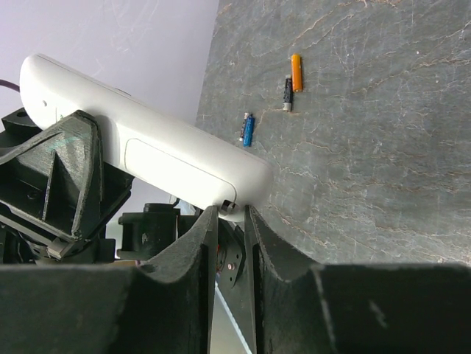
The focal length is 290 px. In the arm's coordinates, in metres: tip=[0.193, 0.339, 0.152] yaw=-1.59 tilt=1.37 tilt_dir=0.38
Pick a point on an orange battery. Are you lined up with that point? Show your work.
Orange battery: at (295, 58)
Going straight down, the gripper lands at: (398, 221)
Offset right in the image: about -0.083 m
Offset up in the image: about 0.189 m
Image right, in the arm's axes = (cos(yaw), sin(yaw)) = (cos(-1.59), sin(-1.59)) = (-0.019, -1.000)
Image up, in the arm's axes = (-sin(yaw), cos(yaw)) = (1.000, -0.019)
Move = offset right * image right + offset up * image up = -0.083 * (-0.019, -1.000) + 0.189 * (1.000, -0.019) = (0.191, 0.079) m
New position = tip + move = (0.193, 0.339) + (0.191, 0.079) = (0.384, 0.418) m
Distance to move = sqrt(0.191^2 + 0.079^2) = 0.207 m
Lined up (within 0.02 m)? 0.207 >= 0.02, so no
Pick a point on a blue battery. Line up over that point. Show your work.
Blue battery: at (251, 121)
Going straight down, the gripper lands at: (398, 221)
Offset right in the image: about -0.190 m
Offset up in the image: about 0.158 m
Image right, in the arm's axes = (cos(yaw), sin(yaw)) = (cos(-1.59), sin(-1.59)) = (-0.019, -1.000)
Image up, in the arm's axes = (-sin(yaw), cos(yaw)) = (1.000, -0.019)
Move = offset right * image right + offset up * image up = -0.190 * (-0.019, -1.000) + 0.158 * (1.000, -0.019) = (0.162, 0.187) m
New position = tip + move = (0.193, 0.339) + (0.162, 0.187) = (0.355, 0.526) m
Distance to move = sqrt(0.162^2 + 0.187^2) = 0.247 m
Lined up already (within 0.02 m)? 0.247 >= 0.02, so no
